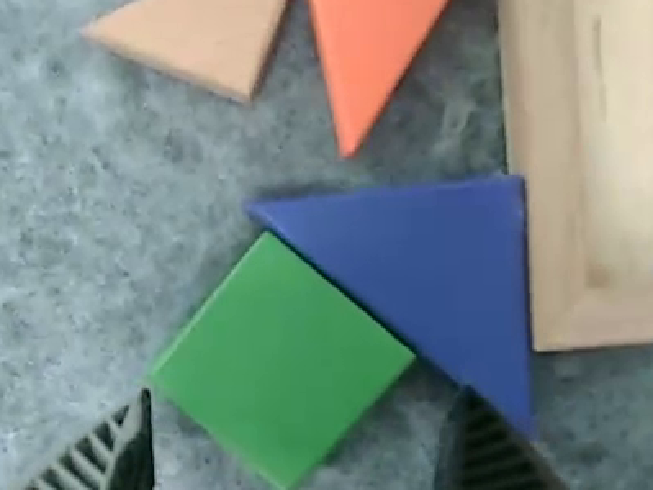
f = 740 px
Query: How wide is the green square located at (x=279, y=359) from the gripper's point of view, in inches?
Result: Maybe 1.4 in.
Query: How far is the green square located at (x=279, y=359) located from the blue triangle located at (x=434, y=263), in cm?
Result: I get 3.3 cm.
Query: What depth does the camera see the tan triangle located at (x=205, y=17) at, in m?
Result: The depth is 0.133 m.
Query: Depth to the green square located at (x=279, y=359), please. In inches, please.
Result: The camera is 5.3 in from the green square located at (x=279, y=359).
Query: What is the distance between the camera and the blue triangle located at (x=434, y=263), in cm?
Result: I'd estimate 13.2 cm.
